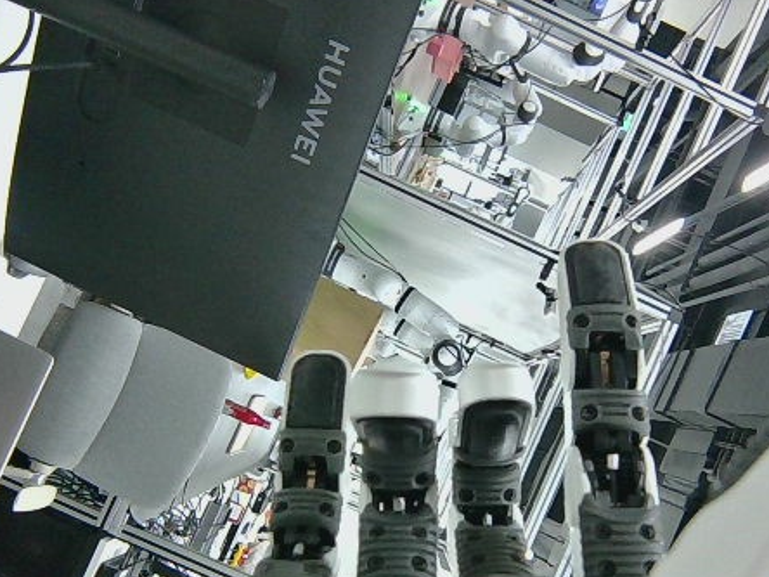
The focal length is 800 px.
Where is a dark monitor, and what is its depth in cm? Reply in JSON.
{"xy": [182, 203], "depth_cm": 75.7}
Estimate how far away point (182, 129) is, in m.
0.729
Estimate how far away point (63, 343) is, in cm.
198.2
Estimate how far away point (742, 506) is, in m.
0.090
